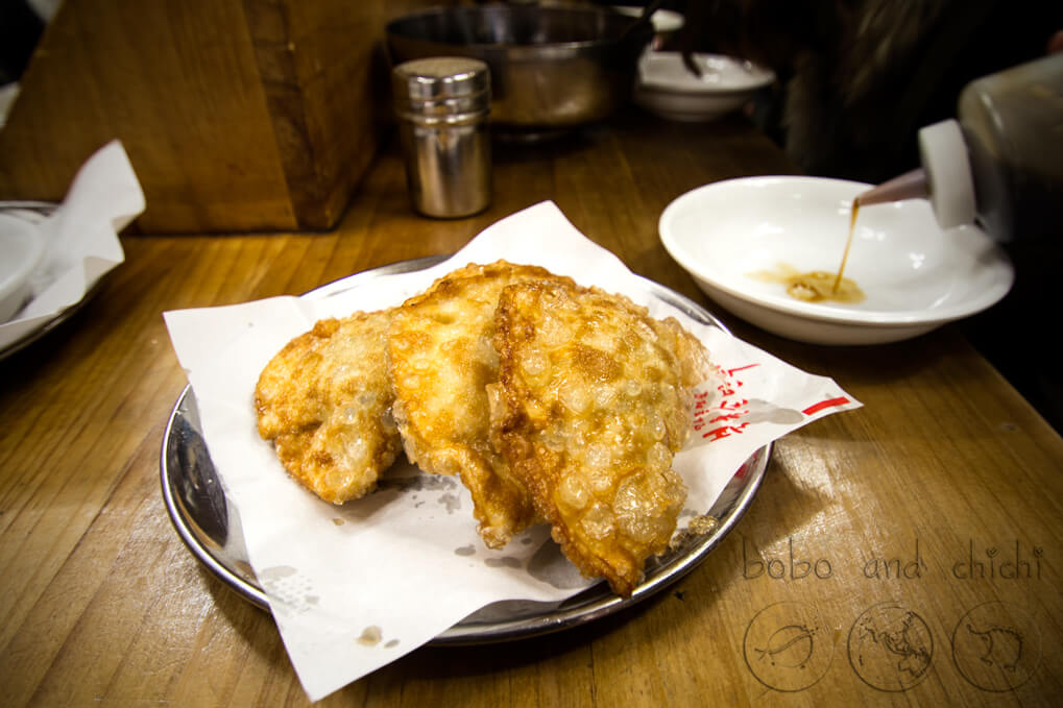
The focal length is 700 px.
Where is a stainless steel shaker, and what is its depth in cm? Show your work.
Location: (444, 132)
Edge pixels: (438, 58), (453, 216)
Size in pixels = sqrt((453 - 438)^2 + (216 - 58)^2) = 159 px
Actual size: about 9.0 cm
Depth = focal length * actual size / size in pixels = 700 * 9.0 / 159 = 39.6 cm
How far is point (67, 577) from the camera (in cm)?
21.8
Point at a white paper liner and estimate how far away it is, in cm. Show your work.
Location: (414, 515)
Edge pixels: (244, 527), (829, 383)
Size in pixels = sqrt((829 - 244)^2 + (527 - 383)^2) = 602 px
Actual size: about 19.3 cm
Depth = focal length * actual size / size in pixels = 700 * 19.3 / 602 = 22.4 cm
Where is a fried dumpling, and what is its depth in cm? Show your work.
Location: (596, 420)
Edge pixels: (565, 284), (629, 594)
Size in pixels = sqrt((629 - 565)^2 + (594 - 284)^2) = 317 px
Actual size: about 9.5 cm
Depth = focal length * actual size / size in pixels = 700 * 9.5 / 317 = 21.0 cm
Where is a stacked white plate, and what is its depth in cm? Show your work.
Location: (694, 89)
Edge pixels: (634, 88), (774, 79)
Size in pixels = sqrt((774 - 634)^2 + (88 - 79)^2) = 140 px
Actual size: about 11.5 cm
Depth = focal length * actual size / size in pixels = 700 * 11.5 / 140 = 57.5 cm
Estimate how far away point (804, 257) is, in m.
0.38
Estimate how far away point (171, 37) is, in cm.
34.8
